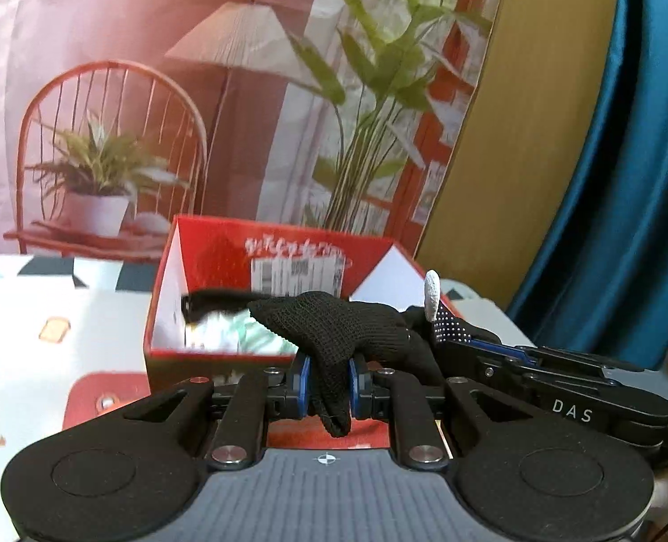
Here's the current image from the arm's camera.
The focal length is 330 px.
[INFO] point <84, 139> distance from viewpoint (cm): 43.9
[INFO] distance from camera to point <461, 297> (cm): 68.0
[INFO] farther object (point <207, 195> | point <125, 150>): point <207, 195>
